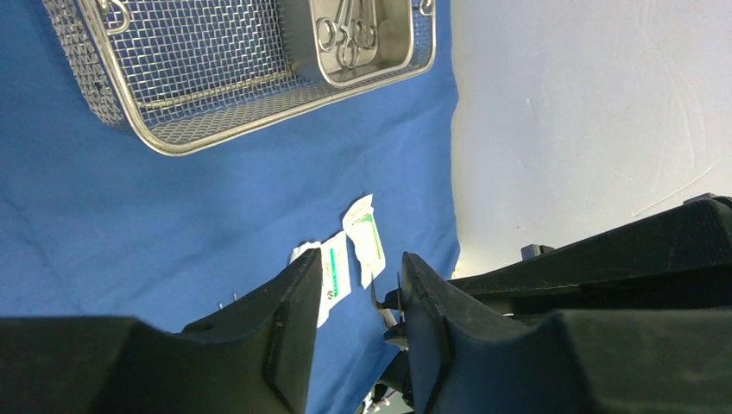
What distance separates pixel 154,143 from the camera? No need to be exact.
Somewhere near 8 in.
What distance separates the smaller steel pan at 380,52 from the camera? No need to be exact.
Somewhere near 17 in.
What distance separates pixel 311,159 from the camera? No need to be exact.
Somewhere near 15 in.
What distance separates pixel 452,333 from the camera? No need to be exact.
Somewhere near 3 in.
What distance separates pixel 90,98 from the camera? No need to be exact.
Somewhere near 8 in.
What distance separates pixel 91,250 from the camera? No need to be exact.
Somewhere near 9 in.
